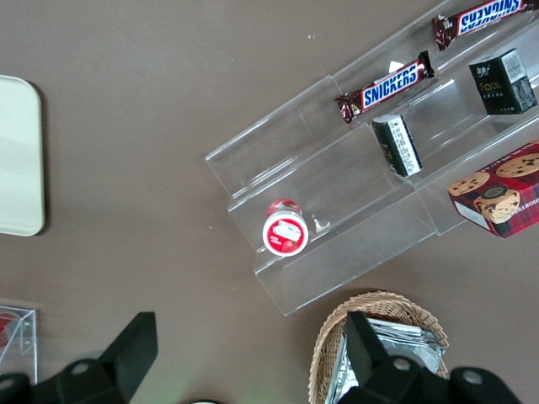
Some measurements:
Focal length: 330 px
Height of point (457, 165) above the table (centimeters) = 15
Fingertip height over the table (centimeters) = 40
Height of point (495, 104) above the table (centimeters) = 12
